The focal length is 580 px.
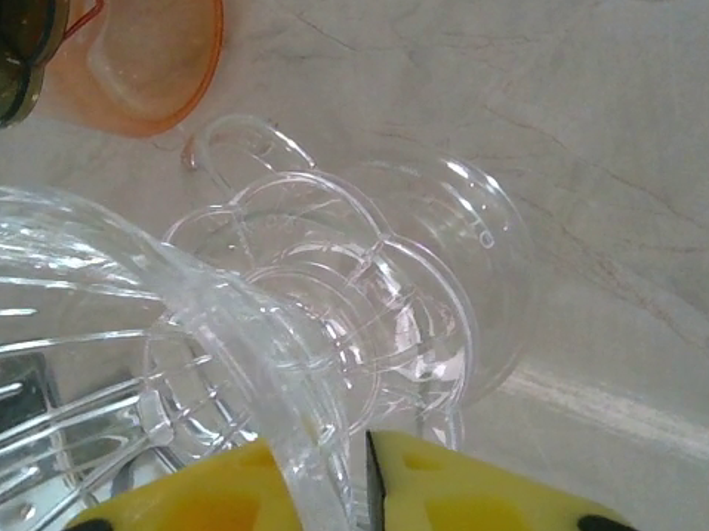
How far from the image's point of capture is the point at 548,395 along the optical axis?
229mm

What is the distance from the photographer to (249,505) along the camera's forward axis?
0.07 metres

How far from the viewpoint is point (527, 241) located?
0.22 meters

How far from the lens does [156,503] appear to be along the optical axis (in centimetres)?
6.8

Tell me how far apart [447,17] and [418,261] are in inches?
3.72

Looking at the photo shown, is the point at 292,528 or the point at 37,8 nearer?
the point at 292,528

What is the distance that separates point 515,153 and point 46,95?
25.1cm

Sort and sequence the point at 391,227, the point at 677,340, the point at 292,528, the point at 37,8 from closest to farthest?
the point at 292,528 → the point at 37,8 → the point at 677,340 → the point at 391,227

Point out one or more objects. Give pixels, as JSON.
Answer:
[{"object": "clear dripper", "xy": [311, 311]}]

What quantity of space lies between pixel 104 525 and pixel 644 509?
0.22m

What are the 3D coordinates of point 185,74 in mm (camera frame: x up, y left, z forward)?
(89, 79, 264)

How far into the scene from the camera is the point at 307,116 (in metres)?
0.25

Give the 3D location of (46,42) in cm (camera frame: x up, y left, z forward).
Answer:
(7.2, 9.9, 17.9)

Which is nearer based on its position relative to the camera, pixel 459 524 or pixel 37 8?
pixel 459 524

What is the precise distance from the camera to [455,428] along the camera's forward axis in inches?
9.76

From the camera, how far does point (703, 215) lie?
0.638 ft

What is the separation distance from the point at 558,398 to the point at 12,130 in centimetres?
32.0

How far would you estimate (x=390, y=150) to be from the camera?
0.768 ft
